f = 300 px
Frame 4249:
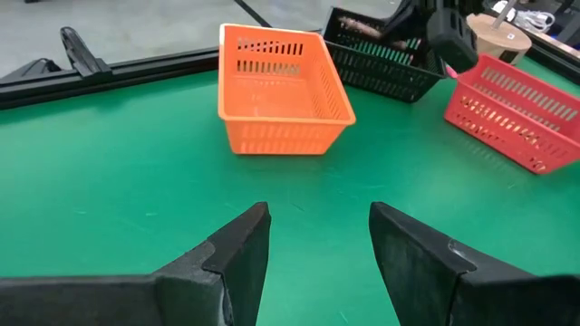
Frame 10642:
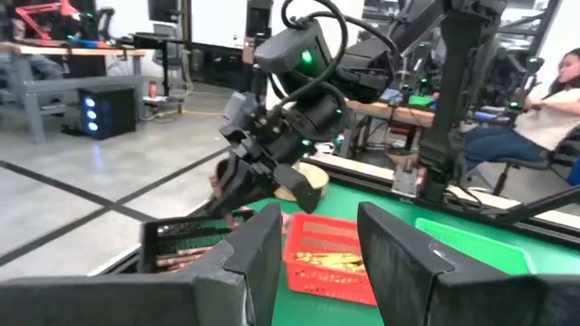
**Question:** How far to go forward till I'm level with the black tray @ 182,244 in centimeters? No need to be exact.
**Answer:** Around 24 centimetres.

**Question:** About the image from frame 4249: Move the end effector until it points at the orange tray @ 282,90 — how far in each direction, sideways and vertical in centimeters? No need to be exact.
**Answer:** Left: 2 centimetres / up: 2 centimetres.

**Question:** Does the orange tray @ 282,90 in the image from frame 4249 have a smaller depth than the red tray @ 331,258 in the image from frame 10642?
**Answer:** Yep.

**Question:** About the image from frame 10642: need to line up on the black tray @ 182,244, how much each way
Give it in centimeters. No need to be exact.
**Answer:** Left: 16 centimetres / down: 18 centimetres.

